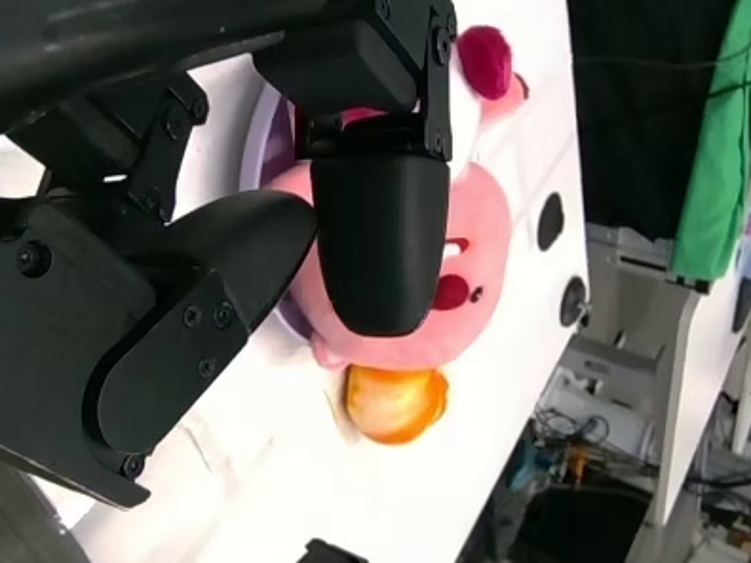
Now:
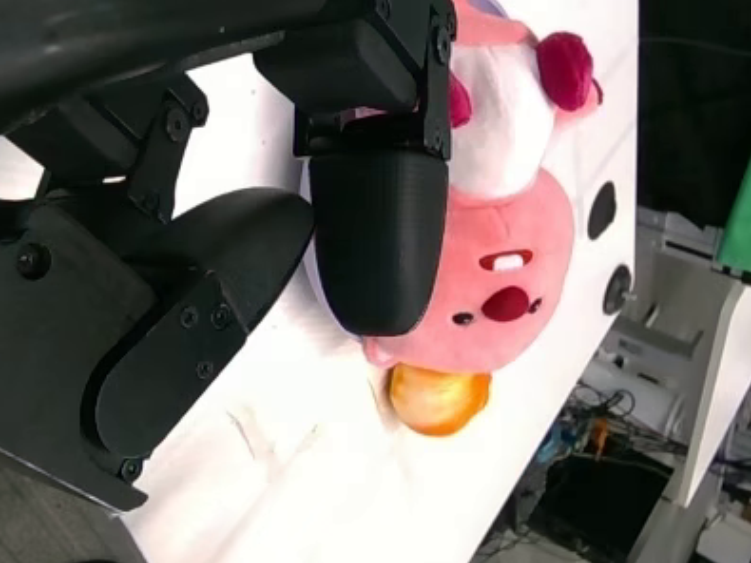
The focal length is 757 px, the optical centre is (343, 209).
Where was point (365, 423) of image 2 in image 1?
[323, 434]
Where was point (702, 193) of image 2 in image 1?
[648, 203]
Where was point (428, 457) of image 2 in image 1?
[390, 465]
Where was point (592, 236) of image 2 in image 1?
[542, 247]
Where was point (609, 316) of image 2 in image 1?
[567, 328]
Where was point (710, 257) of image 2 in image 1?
[663, 269]
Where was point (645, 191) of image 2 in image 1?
[594, 206]
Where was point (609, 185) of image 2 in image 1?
[555, 196]
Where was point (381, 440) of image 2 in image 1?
[341, 451]
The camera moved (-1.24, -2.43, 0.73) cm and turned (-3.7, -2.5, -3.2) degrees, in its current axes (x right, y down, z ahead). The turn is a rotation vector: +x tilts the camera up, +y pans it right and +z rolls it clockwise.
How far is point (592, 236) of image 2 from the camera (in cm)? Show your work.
Same point in image 1: (542, 247)
Lens distortion: small
With the camera's turn undone = (542, 247) rotated by (3.7, 2.5, 3.2) degrees = (576, 210)
Shift in y = 210 - 236 = -26 px
Pixels from centre = 210 - 209 = 1 px
Depth = (focal length * move down - pixels from centre * move ahead) / shift = (757 * (-2.43) - 1 * 0.73) / (-26) = (-1839.51 - 0.73) / (-26) = -1840.24 / (-26) = 70.8 cm
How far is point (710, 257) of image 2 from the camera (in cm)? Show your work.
Same point in image 1: (663, 269)
Lens distortion: small
With the camera's turn undone = (663, 269) rotated by (3.7, 2.5, 3.2) degrees = (699, 240)
Shift in y = 240 - 257 = -17 px
Pixels from centre = 240 - 209 = 31 px
Depth = (focal length * move down - pixels from centre * move ahead) / shift = (757 * (-2.43) - 31 * 0.73) / (-17) = (-1839.51 - 22.63) / (-17) = -1862.14 / (-17) = 109.5 cm
